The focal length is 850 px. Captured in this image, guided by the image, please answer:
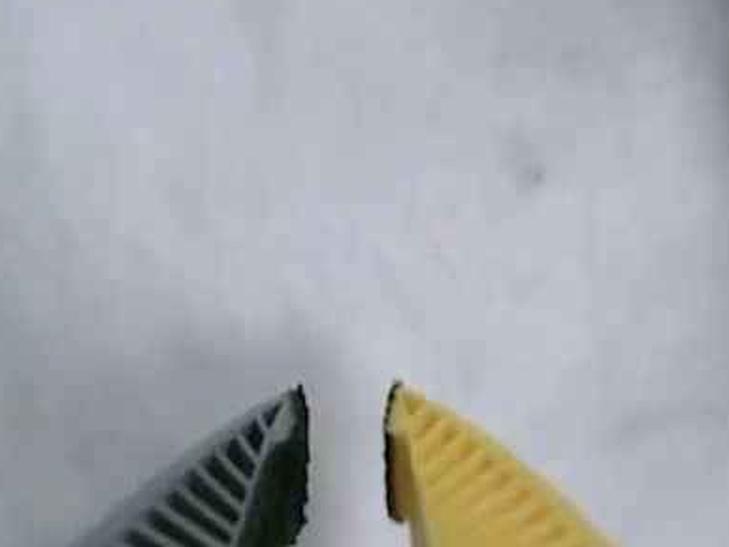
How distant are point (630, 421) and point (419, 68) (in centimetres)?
7.7

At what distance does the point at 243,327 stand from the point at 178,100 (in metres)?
0.046

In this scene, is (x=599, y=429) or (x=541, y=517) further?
(x=599, y=429)

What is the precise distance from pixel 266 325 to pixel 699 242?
3.18 inches

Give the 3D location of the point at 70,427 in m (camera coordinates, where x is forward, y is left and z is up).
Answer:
(0.154, 0.053, -0.028)

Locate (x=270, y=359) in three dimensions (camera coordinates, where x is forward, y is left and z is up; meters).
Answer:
(0.154, 0.017, -0.015)

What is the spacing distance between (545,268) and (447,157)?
28mm

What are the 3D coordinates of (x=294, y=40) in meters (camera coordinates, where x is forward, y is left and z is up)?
(0.167, 0.014, 0.046)

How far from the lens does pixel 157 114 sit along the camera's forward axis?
0.164 metres

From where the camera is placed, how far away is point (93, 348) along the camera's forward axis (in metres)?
0.156

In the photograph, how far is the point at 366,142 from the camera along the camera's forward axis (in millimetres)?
162

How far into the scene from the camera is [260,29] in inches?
6.59

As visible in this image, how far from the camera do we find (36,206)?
0.161 meters

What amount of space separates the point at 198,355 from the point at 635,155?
3.53 inches

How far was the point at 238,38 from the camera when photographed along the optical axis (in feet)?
0.548

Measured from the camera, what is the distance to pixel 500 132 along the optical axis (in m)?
0.162

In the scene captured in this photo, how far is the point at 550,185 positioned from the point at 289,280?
2.05 inches

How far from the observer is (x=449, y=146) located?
6.37 inches

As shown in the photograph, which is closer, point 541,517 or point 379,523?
point 541,517

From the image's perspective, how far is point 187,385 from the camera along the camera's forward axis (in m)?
0.154
